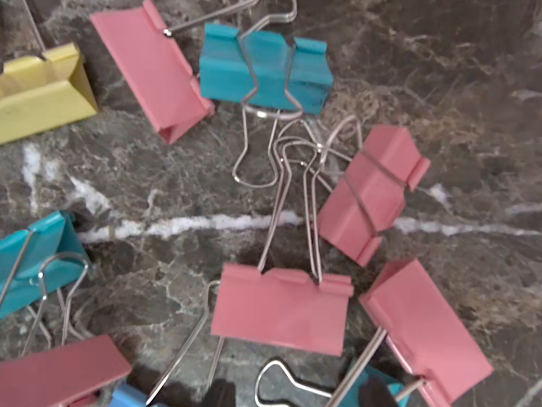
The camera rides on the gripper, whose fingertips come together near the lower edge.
Operator: So how far away from us is the pink clip at (282, 311) in this picture in m?
Robot: 0.132 m
